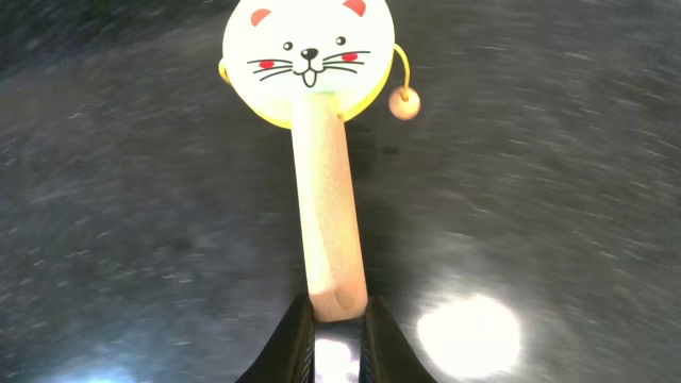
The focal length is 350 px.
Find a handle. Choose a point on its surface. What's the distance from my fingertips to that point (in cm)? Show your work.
Where the fingertips would meet: at (339, 301), depth ≈ 9.9 cm
Handle: at (334, 267), depth ≈ 8.2 cm
Forward = object depth - fingertip depth = 8.2 - 9.9 = -1.7 cm
Right of the fingertips ≈ -0.1 cm
Down from the fingertips ≈ -1.3 cm
Distance = √(forward² + right² + down²) = √((-1.7)² + (-0.1)² + (-1.3)²) = 2.1 cm
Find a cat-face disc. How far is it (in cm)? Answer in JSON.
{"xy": [309, 47], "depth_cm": 8.4}
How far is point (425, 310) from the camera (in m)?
0.17
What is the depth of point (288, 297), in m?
0.17
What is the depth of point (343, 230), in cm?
8.3
